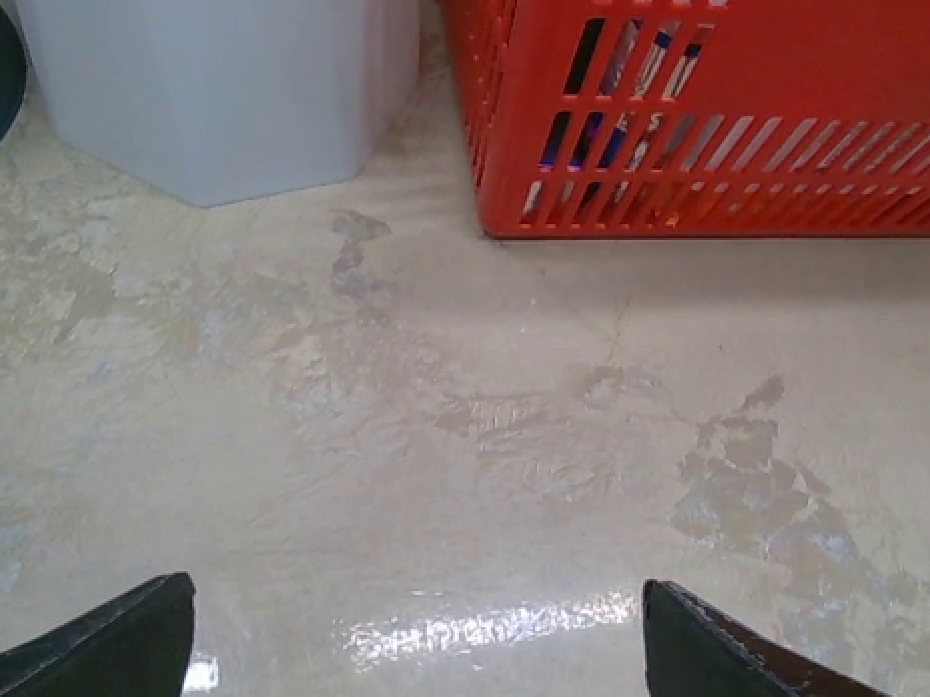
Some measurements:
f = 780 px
The forward offset of the large container at (226, 90) from the gripper's fingertips along the approach axis is 28.5 centimetres.
From where the picture was taken, the red basket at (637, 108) is about 33.5 centimetres away.
The left/right displacement of the large container at (226, 90) relative to the tool tip is 9.6 centimetres to the left.
